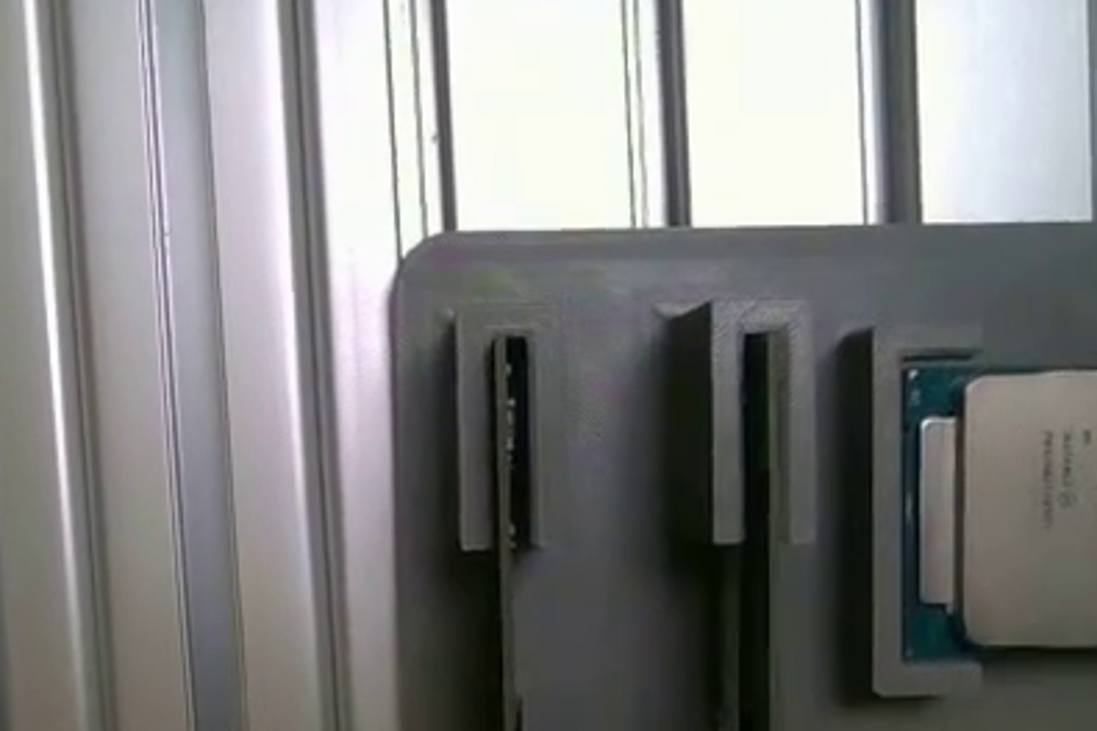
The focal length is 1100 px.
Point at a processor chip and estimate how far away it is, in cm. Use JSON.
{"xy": [1078, 471], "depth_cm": 16.5}
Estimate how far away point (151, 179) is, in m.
0.186
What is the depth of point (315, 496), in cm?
18.7
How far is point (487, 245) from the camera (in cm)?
17.9
